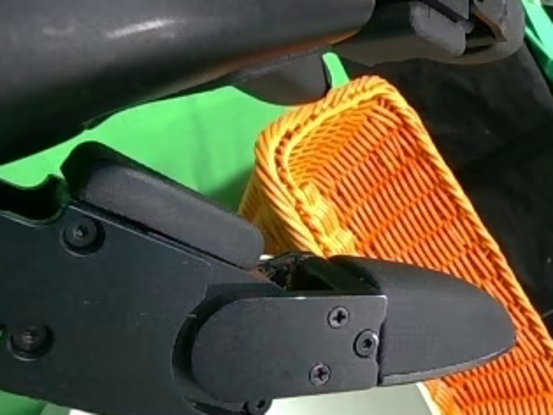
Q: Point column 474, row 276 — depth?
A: 46.6 centimeters
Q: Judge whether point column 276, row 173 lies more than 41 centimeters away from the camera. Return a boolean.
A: False
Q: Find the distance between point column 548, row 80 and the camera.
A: 92.1 centimeters
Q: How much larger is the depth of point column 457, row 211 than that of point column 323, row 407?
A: 13.9 centimeters
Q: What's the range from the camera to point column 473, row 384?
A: 48.2 centimeters
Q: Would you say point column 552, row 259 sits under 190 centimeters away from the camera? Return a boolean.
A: True
